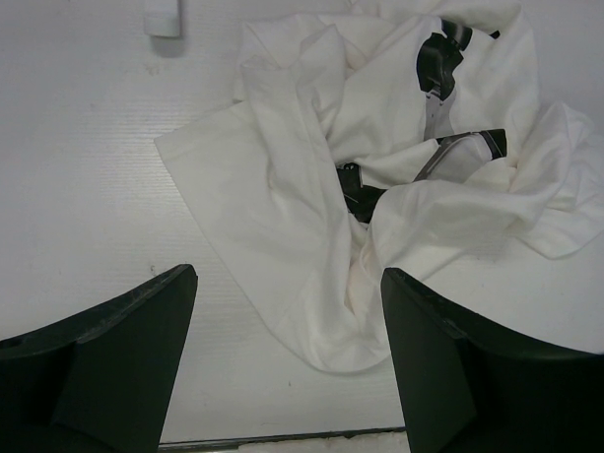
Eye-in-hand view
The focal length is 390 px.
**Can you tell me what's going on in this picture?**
A crumpled white cloth with some black patches lies on a pale surface, with two dark gripper fingers reaching in from the bottom corners.

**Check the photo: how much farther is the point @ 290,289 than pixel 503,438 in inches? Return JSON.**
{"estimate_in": 10.8}

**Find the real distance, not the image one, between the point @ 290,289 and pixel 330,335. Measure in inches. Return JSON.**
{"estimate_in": 2.1}

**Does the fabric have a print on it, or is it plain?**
The white fabric looks mostly plain, with black patches showing among its folds.

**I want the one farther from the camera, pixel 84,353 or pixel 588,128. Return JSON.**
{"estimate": "pixel 588,128"}

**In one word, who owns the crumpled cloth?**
Unknown

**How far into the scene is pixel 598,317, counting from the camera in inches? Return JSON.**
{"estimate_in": 14.6}

